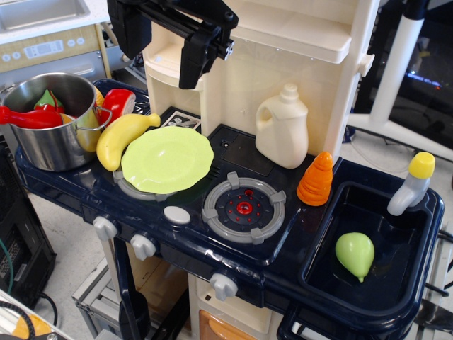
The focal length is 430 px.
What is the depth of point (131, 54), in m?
0.32
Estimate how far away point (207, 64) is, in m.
0.31
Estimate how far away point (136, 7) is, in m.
0.28
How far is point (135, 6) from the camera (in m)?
0.29
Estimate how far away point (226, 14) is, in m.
0.26
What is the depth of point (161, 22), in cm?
28.3
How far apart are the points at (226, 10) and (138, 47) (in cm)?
9.0
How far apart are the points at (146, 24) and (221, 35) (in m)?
0.08
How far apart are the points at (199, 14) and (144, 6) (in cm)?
4.8
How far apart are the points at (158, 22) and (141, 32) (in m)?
0.03
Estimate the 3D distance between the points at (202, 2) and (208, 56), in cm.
3.4
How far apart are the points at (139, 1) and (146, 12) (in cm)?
0.8
